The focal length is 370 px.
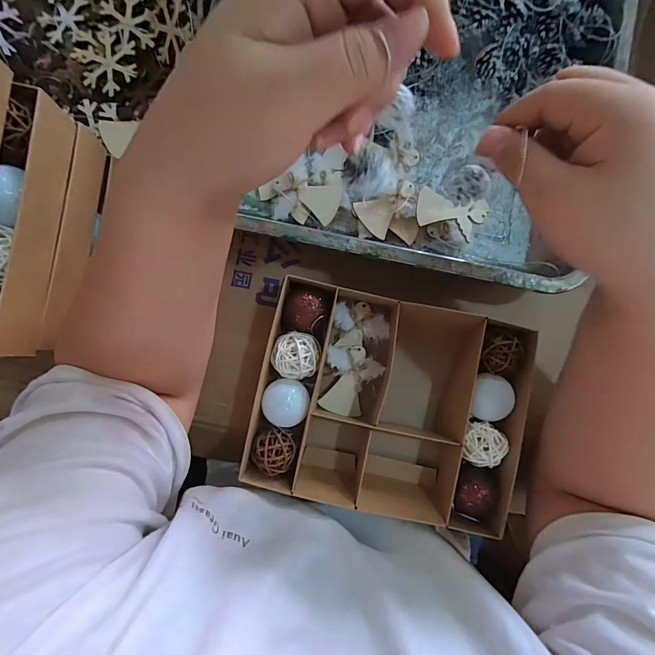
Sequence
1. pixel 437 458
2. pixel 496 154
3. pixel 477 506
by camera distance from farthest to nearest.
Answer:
1. pixel 437 458
2. pixel 477 506
3. pixel 496 154

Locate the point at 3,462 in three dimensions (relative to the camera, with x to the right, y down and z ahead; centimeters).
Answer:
(-16.0, 6.6, 18.2)

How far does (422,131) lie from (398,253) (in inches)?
5.62

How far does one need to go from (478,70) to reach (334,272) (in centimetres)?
23.2

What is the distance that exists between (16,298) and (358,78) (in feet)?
0.765

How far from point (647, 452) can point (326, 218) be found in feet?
0.906

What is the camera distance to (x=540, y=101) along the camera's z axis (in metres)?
0.171

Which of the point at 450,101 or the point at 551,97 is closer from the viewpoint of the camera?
the point at 551,97

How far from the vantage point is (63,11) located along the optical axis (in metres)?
0.347

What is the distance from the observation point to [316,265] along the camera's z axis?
0.332 meters

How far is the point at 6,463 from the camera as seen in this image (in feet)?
0.591

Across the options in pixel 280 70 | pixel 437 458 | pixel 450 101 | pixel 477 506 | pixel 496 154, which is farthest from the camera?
pixel 450 101

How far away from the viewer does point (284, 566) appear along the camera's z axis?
224 millimetres

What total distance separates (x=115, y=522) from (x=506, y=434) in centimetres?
27.2

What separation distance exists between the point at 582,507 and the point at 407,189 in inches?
10.81

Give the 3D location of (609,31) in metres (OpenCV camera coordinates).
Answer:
(0.232, -0.243, 0.303)

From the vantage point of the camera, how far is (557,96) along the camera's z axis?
165mm

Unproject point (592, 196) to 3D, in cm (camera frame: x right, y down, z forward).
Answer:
(11.8, -5.8, 16.4)

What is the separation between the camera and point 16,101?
0.722ft

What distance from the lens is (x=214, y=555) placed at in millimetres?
202

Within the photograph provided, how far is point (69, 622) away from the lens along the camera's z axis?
135 millimetres

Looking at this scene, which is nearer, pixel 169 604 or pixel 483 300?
pixel 169 604

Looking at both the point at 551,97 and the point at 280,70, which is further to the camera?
the point at 551,97
